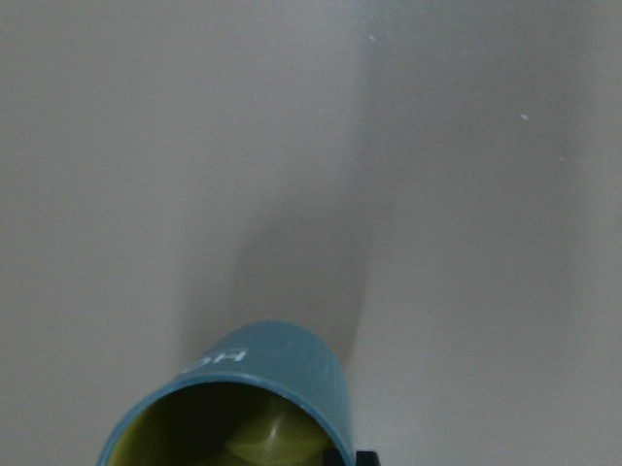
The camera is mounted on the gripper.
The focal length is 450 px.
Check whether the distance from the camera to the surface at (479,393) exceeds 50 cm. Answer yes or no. no
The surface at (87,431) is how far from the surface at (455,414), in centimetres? 22.3 cm
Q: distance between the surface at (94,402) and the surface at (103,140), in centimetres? 16.3 cm
